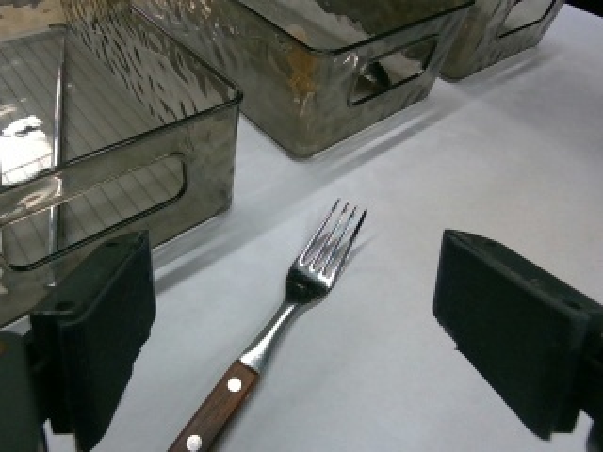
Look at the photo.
Is the spot at pixel [407, 202] in excess of 10 centimetres from the lens? Yes.
Is the fork at pixel [308, 283] in excess of 8.7 centimetres from the lens? Yes.
Is the spot at pixel [223, 392] in excess of 40 centimetres from the lens? No.
Is the spot at pixel [245, 307] in excess of 9.7 centimetres from the lens? Yes.
Is the spot at pixel [49, 379] in excess of 10 centimetres from the lens? No.
Is the spot at pixel [55, 66] in excess of 20 centimetres from the lens? Yes.
Is the spot at pixel [375, 138] more in the foreground than the spot at pixel [183, 191]? No.
The spot at pixel [223, 392] and the fork at pixel [308, 283]: distance (cm)? Round it. Spell it out. Seven centimetres.
